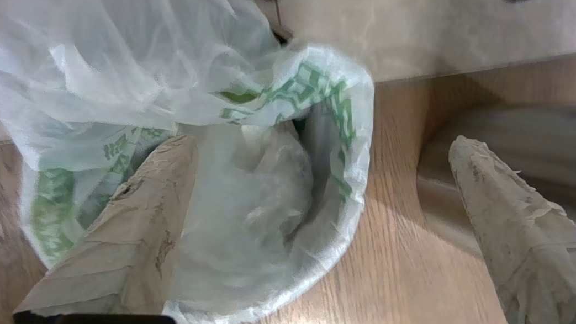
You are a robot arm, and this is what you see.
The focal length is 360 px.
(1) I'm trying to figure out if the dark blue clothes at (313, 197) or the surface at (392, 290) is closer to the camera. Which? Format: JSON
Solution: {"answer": null}
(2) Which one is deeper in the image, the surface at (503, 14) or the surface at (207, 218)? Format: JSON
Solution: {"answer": "surface at (503, 14)"}
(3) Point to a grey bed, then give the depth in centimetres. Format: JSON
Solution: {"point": null, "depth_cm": null}
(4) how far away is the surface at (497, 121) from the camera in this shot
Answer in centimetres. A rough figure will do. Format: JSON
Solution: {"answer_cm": 43}
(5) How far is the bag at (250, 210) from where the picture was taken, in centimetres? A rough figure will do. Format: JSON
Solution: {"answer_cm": 24}
